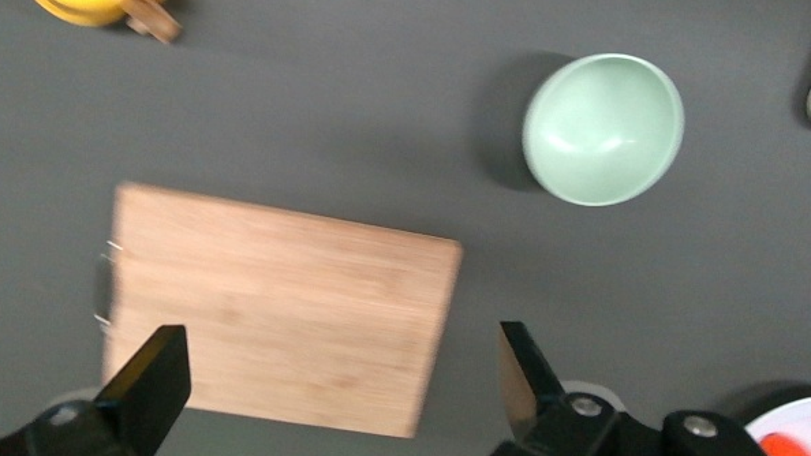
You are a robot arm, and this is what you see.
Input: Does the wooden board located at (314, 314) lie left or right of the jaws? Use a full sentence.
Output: To grasp the wooden board located at (314, 314), the jaws have to slide left.
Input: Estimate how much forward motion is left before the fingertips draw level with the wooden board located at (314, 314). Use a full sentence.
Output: In the gripper's forward direction, the gap from the tips to the wooden board located at (314, 314) measures 365 millimeters.
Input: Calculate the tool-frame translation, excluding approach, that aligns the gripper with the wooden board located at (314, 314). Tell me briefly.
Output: You'd move 55 millimeters left and 131 millimeters down.
